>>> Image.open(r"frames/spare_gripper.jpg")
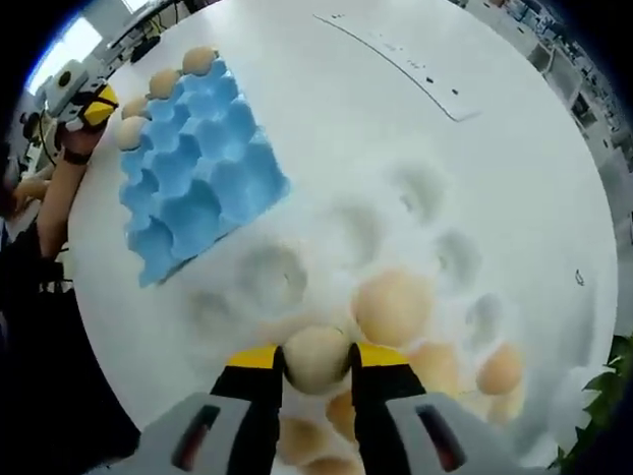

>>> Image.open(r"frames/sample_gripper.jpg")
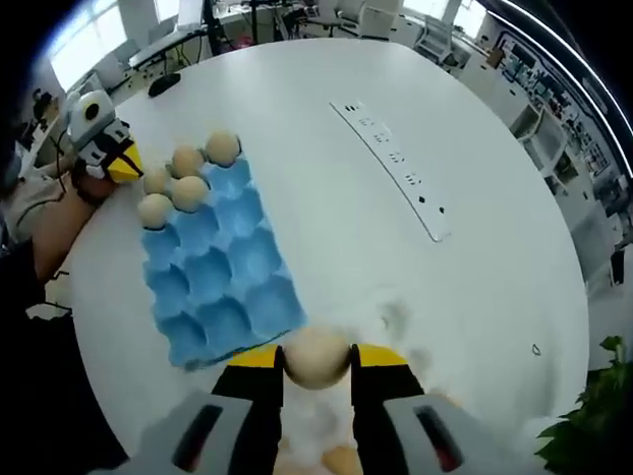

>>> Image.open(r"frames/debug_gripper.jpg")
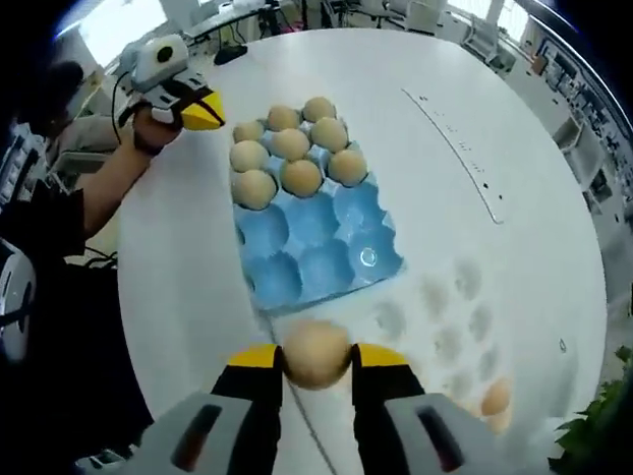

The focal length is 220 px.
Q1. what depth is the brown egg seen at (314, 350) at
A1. The camera is 3.8 inches from the brown egg seen at (314, 350).

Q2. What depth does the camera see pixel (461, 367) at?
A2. Around 6.0 inches.

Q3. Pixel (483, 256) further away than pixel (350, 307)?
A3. yes

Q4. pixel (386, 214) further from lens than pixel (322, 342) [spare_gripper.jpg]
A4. yes

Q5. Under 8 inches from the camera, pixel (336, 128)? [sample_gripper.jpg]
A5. no

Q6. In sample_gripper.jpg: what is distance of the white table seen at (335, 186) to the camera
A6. I'd estimate 10.3 inches.

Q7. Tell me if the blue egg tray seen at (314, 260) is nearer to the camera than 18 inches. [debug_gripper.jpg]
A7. yes

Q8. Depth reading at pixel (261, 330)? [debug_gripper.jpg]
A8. 7.9 inches or so.

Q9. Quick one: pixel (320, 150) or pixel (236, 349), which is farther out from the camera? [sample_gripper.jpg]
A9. Looks like pixel (320, 150).

